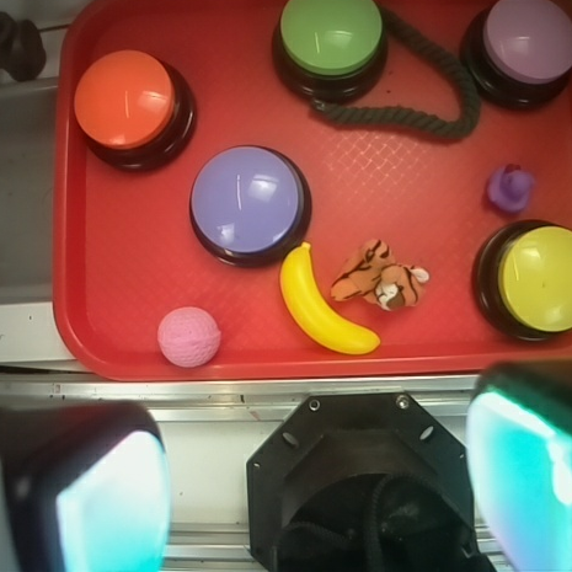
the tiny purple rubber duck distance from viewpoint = 28.1 centimetres
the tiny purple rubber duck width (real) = 3.2 centimetres
